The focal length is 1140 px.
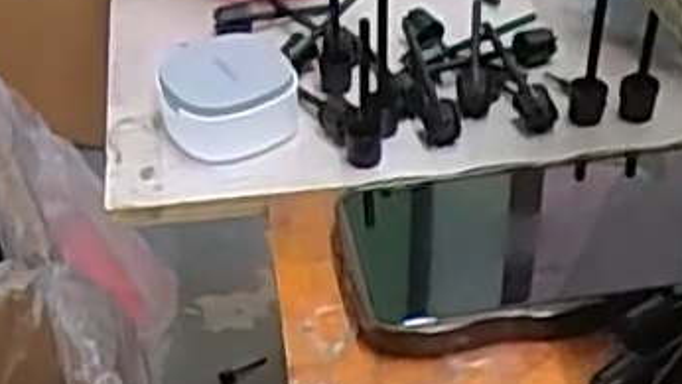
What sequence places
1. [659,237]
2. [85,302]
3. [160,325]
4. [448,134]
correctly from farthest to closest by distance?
[160,325]
[85,302]
[659,237]
[448,134]

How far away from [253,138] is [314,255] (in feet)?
0.228

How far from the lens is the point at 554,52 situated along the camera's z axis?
512 millimetres

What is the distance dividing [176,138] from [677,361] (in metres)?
0.215

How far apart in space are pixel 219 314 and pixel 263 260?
8.4 centimetres

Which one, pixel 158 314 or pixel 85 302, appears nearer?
pixel 85 302

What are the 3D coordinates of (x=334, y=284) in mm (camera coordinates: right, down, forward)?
(-3, 33, 400)

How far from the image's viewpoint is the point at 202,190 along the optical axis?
0.445 metres

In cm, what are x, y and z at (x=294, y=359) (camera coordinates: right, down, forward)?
(-1.5, 5.6, 37.6)

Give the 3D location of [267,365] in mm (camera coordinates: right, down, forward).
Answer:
(-86, 202, 1318)

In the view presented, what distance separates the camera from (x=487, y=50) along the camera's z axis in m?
0.506

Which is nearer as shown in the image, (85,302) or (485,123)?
(485,123)

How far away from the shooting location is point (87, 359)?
736mm

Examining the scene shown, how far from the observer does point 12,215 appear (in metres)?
0.843

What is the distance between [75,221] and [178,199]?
24.75 inches

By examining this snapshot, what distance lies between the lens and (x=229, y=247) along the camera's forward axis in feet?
4.492

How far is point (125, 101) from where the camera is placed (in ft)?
1.633

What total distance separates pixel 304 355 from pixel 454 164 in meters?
0.109

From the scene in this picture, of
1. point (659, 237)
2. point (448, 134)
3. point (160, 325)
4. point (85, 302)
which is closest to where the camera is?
point (448, 134)

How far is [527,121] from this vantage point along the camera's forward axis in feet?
1.539

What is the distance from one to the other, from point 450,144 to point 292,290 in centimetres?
10.3

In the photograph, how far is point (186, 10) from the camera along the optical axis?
1.786 feet
